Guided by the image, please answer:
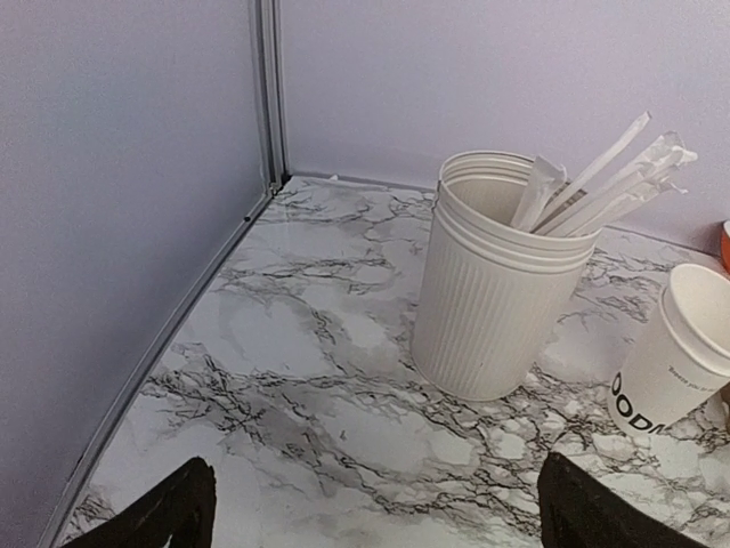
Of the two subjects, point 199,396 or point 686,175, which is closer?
point 199,396

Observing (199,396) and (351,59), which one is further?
(351,59)

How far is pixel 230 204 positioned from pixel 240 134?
0.10m

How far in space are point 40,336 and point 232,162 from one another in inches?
12.72

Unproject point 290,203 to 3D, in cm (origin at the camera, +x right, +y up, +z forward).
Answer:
(-10.4, 9.9, 47.8)

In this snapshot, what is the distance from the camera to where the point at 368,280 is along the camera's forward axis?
0.38 meters

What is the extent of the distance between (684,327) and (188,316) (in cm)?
39.4

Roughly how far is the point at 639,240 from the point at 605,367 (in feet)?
0.87

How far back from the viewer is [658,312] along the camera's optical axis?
8.06 inches

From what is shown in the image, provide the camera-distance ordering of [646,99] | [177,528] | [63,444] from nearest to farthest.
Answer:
[177,528] < [63,444] < [646,99]

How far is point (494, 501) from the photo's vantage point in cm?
22.1

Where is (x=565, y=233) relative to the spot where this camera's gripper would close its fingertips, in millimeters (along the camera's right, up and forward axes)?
(98, 78, 87)

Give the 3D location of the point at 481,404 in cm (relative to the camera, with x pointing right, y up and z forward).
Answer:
(8.5, -9.5, 27.8)

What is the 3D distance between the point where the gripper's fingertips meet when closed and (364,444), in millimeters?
172

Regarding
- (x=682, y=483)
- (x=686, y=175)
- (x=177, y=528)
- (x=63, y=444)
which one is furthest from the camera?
(x=686, y=175)

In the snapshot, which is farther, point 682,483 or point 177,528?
point 682,483

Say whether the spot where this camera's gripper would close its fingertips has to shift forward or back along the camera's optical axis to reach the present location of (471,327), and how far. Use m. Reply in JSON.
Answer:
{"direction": "forward", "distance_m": 0.139}

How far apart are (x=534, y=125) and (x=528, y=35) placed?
119 millimetres

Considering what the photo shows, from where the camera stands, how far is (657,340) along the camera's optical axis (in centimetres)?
20.4

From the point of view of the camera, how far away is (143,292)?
33.7 cm

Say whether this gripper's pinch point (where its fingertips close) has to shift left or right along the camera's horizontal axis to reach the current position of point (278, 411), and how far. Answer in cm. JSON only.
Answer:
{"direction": "left", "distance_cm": 7.0}

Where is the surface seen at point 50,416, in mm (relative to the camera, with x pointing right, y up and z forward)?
(-261, -109, 225)

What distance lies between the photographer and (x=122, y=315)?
31.1 cm

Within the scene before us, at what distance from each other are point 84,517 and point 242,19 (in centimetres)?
54.0

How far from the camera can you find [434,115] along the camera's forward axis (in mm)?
475

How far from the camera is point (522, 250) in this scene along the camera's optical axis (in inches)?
7.24

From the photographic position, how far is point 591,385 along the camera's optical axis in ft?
0.94
